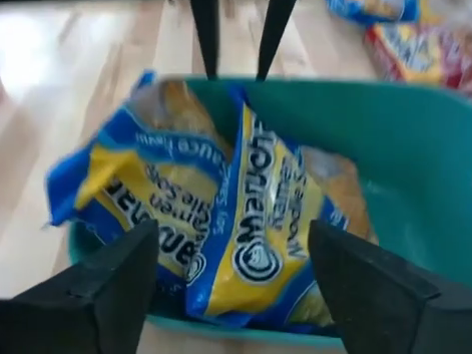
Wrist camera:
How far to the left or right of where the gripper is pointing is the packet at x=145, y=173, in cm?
left by 3.8
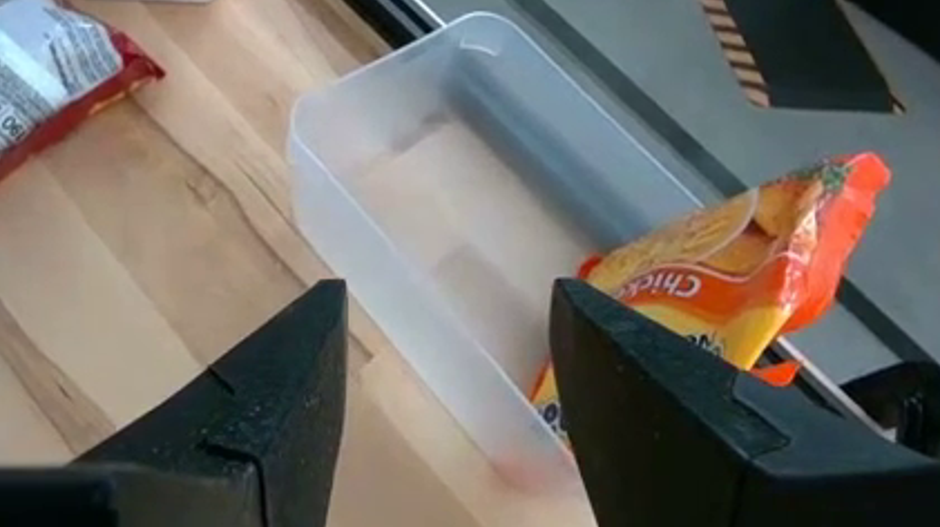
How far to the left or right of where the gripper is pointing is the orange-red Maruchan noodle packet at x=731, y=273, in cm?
right by 10.2
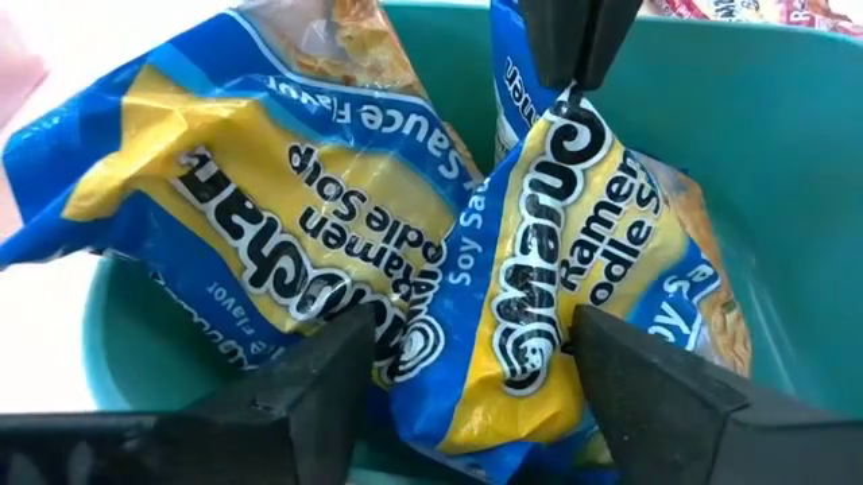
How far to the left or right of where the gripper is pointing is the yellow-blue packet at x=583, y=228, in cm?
right by 2.4
